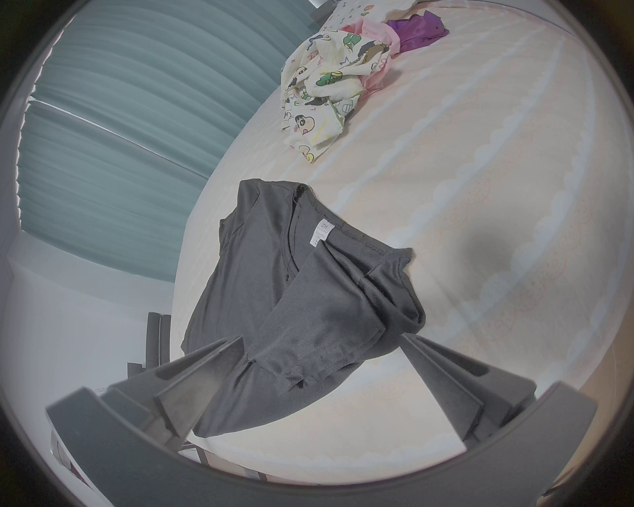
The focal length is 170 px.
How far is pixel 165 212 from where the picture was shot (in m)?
1.365

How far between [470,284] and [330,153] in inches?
8.79

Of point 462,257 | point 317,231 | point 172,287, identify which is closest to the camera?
point 462,257

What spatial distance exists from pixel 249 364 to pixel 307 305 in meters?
0.127

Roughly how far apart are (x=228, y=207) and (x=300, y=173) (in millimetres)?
289

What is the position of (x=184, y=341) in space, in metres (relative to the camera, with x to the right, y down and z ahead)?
(-0.410, 0.272, 0.413)

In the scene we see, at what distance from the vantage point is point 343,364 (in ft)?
0.397

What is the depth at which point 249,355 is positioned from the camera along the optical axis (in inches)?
7.15

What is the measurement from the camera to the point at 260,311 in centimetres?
21.0

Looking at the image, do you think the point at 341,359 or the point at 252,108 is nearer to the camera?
the point at 341,359

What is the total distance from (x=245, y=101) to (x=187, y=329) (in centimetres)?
156.0

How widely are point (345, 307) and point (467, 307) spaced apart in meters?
0.089

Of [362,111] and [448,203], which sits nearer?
[448,203]

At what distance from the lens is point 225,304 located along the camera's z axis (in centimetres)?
28.4

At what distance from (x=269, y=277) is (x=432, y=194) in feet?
0.649

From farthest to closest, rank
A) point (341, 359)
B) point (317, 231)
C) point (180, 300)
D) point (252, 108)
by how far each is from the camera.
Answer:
point (252, 108)
point (180, 300)
point (317, 231)
point (341, 359)

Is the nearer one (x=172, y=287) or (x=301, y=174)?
(x=301, y=174)

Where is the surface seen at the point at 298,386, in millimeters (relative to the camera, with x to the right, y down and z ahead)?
(-18, 127, 139)

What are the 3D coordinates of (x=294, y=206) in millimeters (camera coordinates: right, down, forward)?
(-30, -64, 227)

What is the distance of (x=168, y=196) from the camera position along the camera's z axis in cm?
127.2

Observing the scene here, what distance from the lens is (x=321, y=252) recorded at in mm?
164

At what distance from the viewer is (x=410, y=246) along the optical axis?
124 millimetres

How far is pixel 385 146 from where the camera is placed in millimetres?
165
